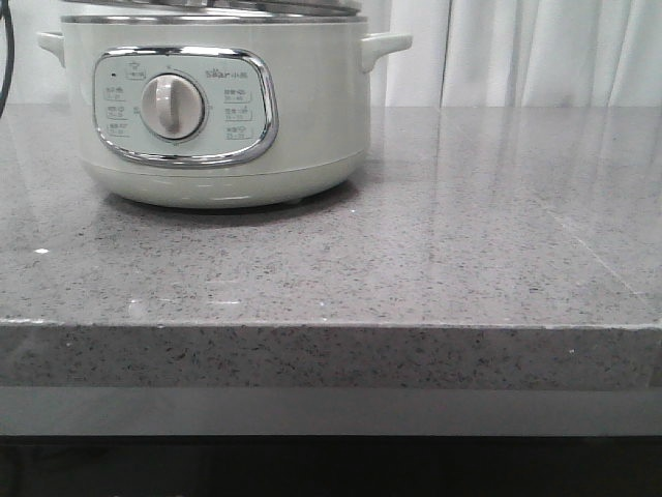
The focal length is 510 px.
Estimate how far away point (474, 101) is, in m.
0.836
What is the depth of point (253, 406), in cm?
29.5
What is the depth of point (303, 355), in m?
0.258
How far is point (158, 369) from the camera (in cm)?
26.2
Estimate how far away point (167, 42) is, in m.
0.314
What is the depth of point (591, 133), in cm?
86.8
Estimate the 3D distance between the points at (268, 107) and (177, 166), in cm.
7.3
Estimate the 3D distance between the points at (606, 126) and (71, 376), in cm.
86.7
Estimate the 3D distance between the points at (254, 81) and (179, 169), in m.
0.077
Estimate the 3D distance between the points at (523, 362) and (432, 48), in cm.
65.6
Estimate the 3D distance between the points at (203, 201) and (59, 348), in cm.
13.5
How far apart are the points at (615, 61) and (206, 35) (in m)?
0.761
